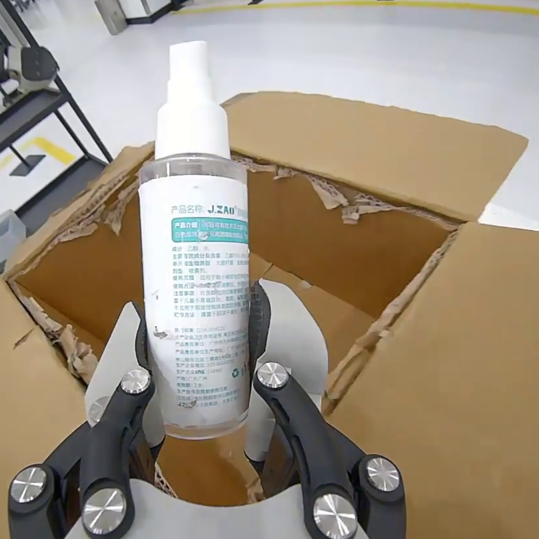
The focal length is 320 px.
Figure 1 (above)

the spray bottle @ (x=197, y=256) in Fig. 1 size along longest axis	0.140 metres
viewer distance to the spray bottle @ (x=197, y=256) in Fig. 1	0.097 metres
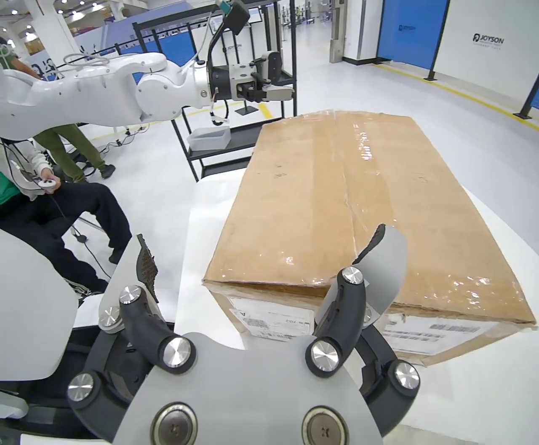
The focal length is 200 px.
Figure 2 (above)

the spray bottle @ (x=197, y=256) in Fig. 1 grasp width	0.035 metres
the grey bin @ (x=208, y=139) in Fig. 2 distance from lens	1.358 metres
